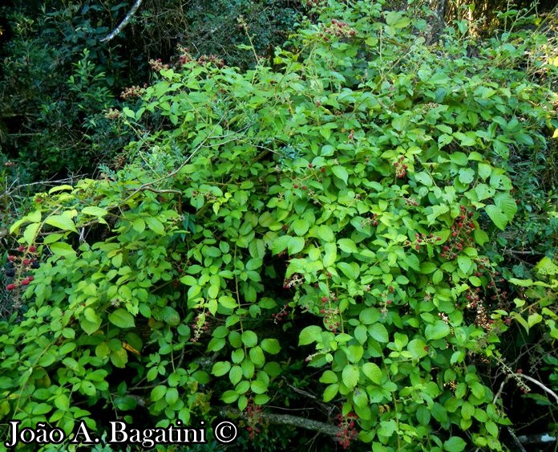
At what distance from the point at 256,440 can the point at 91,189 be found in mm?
1499

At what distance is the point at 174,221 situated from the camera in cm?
241

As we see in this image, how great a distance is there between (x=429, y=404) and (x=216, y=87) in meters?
1.75

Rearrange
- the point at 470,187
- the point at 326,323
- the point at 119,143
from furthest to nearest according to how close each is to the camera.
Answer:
1. the point at 119,143
2. the point at 470,187
3. the point at 326,323

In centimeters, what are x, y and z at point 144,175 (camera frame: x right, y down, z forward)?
(-65, -24, 264)

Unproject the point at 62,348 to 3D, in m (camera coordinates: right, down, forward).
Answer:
(-0.92, 0.52, 2.34)

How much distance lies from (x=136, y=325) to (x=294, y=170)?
1.09m

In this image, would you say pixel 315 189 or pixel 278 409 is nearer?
pixel 315 189

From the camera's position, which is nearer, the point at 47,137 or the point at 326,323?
the point at 326,323

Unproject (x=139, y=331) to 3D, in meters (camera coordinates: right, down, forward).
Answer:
(-0.68, 0.51, 2.69)

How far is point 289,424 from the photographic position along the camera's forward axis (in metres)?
2.76

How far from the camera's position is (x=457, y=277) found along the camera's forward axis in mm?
2279

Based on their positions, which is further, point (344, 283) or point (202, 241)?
point (202, 241)

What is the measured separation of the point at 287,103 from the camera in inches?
102

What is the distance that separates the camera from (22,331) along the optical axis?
7.95 ft

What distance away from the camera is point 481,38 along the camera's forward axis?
4.76 meters

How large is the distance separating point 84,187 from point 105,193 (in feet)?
0.30

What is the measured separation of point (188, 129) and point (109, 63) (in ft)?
7.80

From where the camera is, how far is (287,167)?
7.91 feet

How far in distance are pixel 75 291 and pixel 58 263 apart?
28 cm

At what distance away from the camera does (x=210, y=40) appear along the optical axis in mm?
4625

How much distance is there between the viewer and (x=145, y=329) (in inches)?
106

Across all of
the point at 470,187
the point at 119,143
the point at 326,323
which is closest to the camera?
the point at 326,323
